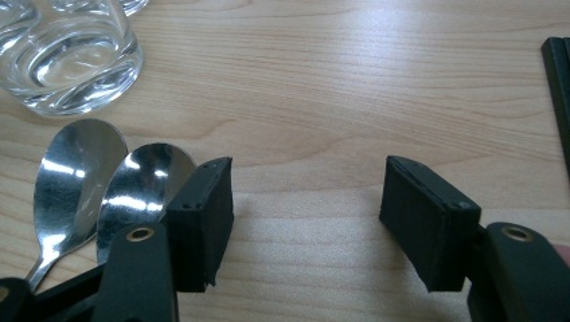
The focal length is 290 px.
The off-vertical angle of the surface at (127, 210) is 64°.
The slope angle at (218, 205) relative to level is 90°.
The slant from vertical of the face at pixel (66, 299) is 40°.
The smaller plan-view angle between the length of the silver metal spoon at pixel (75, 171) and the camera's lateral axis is 73°.
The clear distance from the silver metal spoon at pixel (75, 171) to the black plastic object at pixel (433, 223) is 95 mm.
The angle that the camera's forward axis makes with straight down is 31°.
